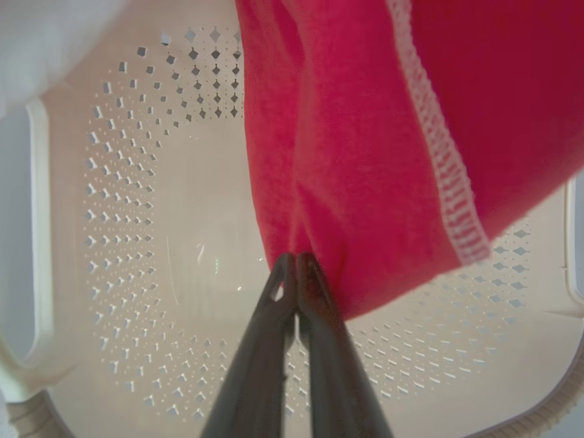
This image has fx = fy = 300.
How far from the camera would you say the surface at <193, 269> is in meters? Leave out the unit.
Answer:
0.243
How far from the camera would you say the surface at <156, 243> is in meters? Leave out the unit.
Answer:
0.227
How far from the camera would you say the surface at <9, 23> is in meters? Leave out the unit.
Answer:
0.114
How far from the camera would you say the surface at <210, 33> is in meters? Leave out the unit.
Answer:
0.166
